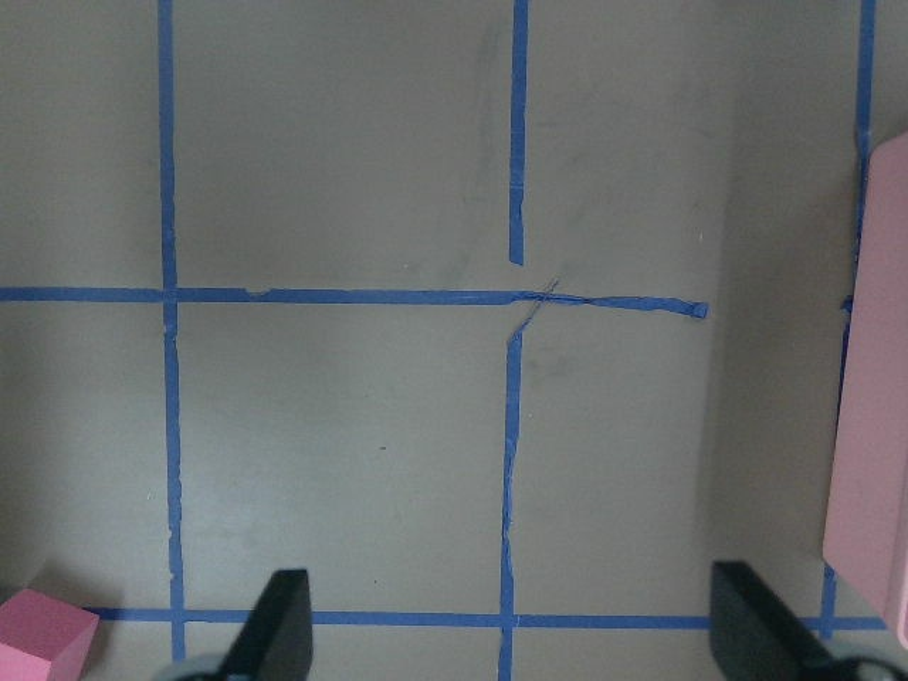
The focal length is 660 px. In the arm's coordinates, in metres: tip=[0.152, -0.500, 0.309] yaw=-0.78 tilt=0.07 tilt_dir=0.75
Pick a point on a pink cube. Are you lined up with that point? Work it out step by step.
Pink cube: pixel (46, 634)
Where the gripper would land: (477, 410)
Gap right in the image: about -0.294 m
Gap up in the image: about -0.143 m
Image right, in the arm's axes = (cos(yaw), sin(yaw)) = (cos(-0.78), sin(-0.78)) = (0.711, -0.703)
Image up, in the arm's axes = (-sin(yaw), cos(yaw)) = (0.703, 0.711)
Move = gap right * image right + gap up * image up = -0.294 * (0.711, -0.703) + (-0.143) * (0.703, 0.711) = (-0.310, 0.105) m
Target = tip + move = (0.152, -0.500) + (-0.310, 0.105) = (-0.158, -0.395) m
Distance to move = sqrt((-0.310)^2 + 0.105^2) = 0.327 m
Lined up (within 0.02 m)? 0.327 >= 0.02, so no
